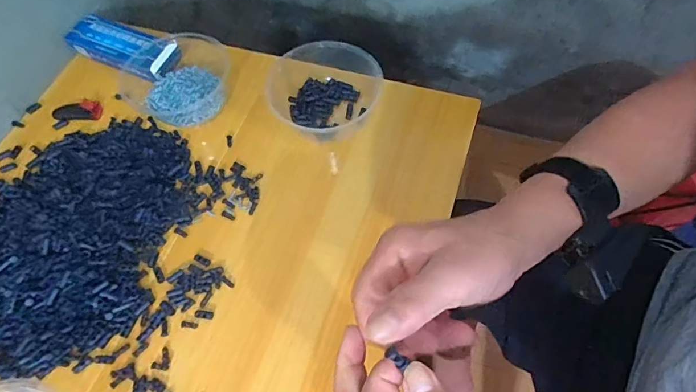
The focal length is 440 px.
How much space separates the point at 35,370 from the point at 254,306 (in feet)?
0.724

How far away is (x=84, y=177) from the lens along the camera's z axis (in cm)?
53.7

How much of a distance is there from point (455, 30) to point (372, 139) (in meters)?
0.506

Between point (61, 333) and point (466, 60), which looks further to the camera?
point (466, 60)

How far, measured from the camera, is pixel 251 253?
0.501 m

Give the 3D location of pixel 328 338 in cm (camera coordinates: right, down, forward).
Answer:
(-1.8, 14.7, 45.6)

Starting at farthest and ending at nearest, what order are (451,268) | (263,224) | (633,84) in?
(633,84)
(263,224)
(451,268)

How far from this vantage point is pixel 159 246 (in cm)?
51.8

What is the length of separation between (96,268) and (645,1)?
0.934m

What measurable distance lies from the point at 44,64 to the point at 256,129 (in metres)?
0.330

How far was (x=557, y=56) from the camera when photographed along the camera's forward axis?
2.960 feet

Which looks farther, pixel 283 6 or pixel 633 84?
pixel 283 6

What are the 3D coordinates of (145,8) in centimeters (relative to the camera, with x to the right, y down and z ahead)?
(-34.1, -31.9, 78.3)

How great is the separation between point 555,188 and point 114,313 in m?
0.446

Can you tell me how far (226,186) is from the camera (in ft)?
1.804

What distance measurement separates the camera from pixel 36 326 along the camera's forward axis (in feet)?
1.545

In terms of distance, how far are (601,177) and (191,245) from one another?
423 millimetres

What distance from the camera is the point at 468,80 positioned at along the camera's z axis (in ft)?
3.428

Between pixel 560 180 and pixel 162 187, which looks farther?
pixel 162 187

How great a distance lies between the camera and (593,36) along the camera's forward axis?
82.7cm

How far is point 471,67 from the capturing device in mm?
1006

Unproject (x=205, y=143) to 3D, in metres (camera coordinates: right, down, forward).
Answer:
(-0.180, -0.067, 0.583)

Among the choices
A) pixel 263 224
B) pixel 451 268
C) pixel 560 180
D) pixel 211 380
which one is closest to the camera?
pixel 451 268
